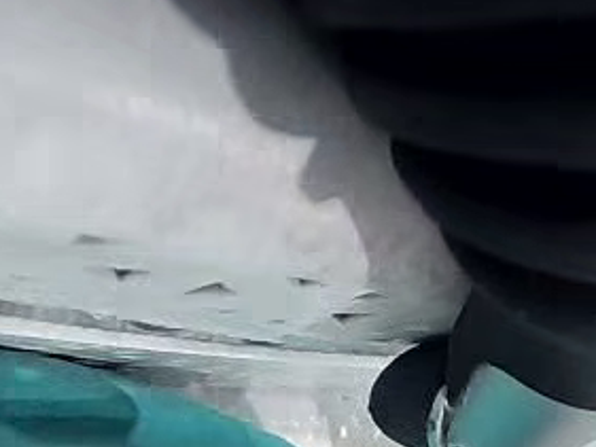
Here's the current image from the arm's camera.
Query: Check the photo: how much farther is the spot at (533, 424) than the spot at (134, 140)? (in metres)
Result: 0.028 metres
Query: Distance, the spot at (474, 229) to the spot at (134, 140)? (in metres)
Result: 0.035 metres
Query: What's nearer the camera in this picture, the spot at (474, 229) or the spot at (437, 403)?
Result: the spot at (474, 229)
